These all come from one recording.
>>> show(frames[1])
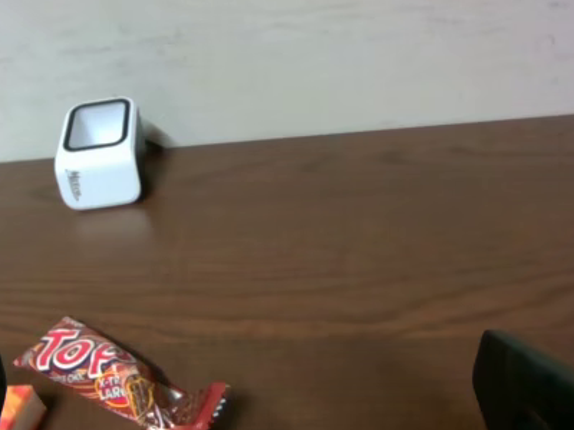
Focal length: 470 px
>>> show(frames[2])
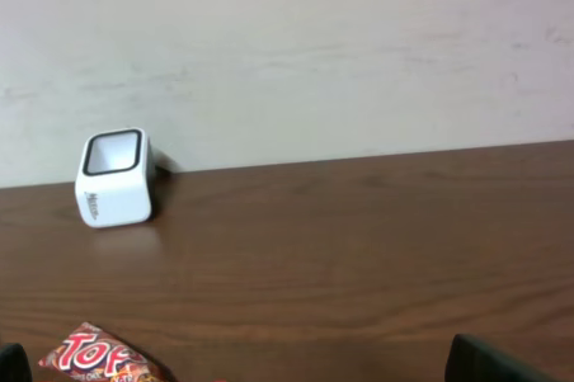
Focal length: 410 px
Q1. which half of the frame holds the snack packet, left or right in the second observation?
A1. left

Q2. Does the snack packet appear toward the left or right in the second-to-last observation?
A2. left

